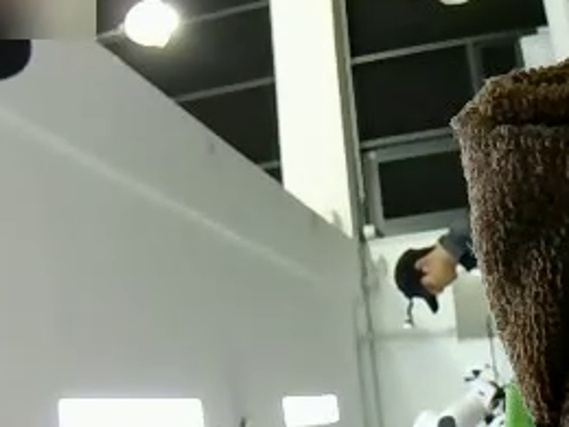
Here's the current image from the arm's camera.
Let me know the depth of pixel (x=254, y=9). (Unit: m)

6.56m

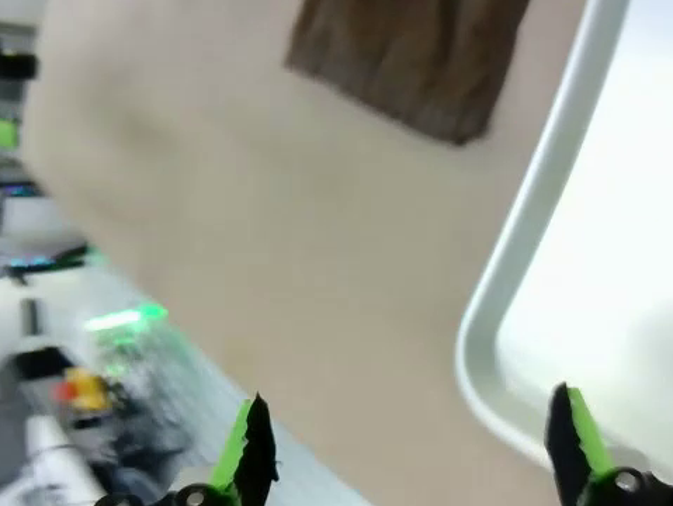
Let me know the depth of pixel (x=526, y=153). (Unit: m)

0.27m

